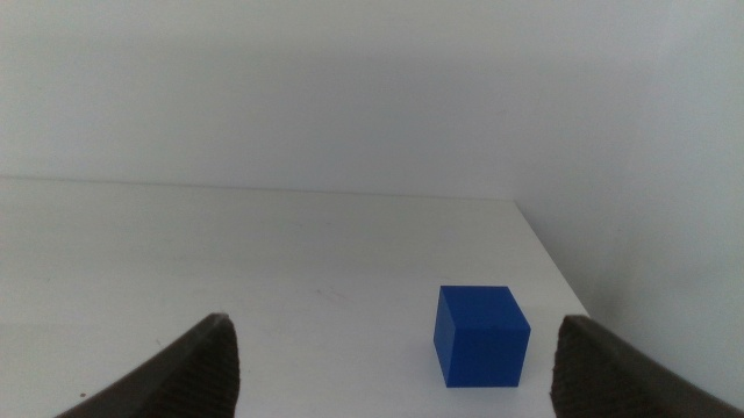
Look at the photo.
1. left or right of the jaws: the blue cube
right
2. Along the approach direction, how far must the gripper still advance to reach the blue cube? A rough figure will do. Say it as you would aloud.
nineteen centimetres
